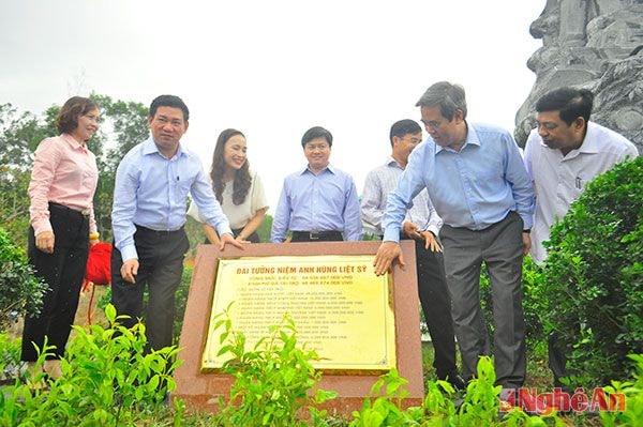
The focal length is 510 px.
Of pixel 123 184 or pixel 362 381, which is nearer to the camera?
pixel 362 381

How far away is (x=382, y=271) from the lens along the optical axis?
10.1 feet

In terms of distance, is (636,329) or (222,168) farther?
(222,168)

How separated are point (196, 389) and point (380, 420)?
1930 millimetres

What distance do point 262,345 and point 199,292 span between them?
63 centimetres

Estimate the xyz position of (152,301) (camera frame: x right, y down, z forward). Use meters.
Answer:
(-1.17, 0.61, 3.57)

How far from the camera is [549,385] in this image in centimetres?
417

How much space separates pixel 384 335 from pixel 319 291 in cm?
46

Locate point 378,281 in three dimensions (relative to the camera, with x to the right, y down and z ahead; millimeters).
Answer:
(343, 411, 3074)

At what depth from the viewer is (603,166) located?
10.9 feet

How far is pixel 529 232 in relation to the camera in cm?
349

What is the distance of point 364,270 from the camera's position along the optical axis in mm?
3135

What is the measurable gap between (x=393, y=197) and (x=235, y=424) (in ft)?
6.83

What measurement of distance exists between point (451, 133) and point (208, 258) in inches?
70.4

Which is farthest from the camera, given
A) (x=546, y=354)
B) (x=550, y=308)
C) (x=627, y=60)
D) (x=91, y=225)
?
(x=627, y=60)

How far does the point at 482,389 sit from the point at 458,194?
208 cm

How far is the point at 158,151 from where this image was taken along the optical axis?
3742mm

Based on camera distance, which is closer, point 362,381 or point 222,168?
point 362,381

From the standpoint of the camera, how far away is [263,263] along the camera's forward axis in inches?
129

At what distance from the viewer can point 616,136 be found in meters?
3.35

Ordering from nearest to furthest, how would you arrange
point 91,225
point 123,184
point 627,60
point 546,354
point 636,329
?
point 636,329
point 123,184
point 91,225
point 546,354
point 627,60

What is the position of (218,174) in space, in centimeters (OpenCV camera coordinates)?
(-94, -35, 466)

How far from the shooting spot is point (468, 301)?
3281 mm
